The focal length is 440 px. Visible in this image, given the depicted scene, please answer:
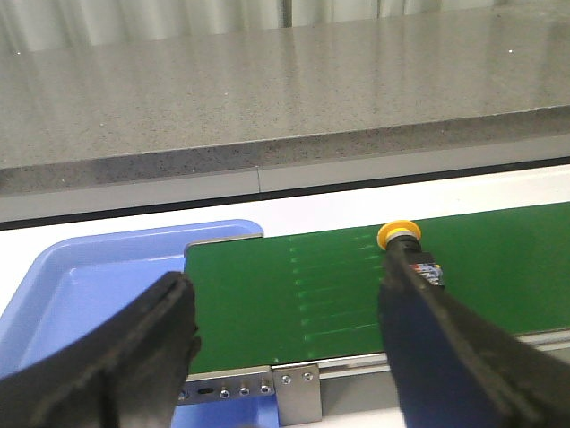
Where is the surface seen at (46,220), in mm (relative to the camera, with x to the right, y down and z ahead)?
(-324, 8, 607)

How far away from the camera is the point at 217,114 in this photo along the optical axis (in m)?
0.640

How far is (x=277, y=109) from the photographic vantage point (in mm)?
639

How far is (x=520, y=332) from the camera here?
33.2 centimetres

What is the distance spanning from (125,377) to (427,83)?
68.6cm

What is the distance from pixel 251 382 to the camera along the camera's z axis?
32.5 centimetres

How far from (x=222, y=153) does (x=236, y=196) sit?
7.3cm

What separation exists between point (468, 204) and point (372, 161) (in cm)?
13.4

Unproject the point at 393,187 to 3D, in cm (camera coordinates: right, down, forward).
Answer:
(15.2, -3.6, 61.7)

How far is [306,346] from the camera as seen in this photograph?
334 mm

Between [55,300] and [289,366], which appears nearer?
[289,366]

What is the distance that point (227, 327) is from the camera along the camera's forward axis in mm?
354

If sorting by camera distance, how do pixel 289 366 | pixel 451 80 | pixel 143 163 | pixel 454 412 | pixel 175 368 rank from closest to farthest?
pixel 454 412, pixel 175 368, pixel 289 366, pixel 143 163, pixel 451 80

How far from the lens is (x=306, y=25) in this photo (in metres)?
1.020

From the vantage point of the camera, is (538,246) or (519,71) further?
(519,71)

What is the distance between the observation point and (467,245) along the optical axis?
41.1cm

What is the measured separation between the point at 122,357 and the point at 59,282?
49.4 centimetres

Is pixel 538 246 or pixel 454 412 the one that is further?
pixel 538 246

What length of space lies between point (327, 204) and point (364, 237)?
0.172 m

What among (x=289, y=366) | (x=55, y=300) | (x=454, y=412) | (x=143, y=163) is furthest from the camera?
(x=143, y=163)

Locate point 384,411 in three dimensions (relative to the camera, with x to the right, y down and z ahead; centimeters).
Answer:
(8.0, 15.8, 36.5)

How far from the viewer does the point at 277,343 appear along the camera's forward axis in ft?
1.112

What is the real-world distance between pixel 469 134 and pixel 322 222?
0.228 meters
